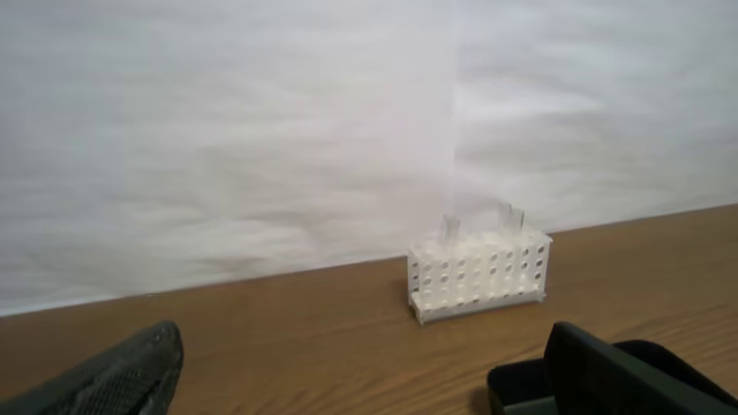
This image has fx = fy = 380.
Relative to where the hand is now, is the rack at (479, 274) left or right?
right
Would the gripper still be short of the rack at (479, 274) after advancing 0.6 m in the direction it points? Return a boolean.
false
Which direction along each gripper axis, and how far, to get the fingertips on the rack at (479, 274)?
0.129 m to the right, 0.214 m down and 0.325 m forward
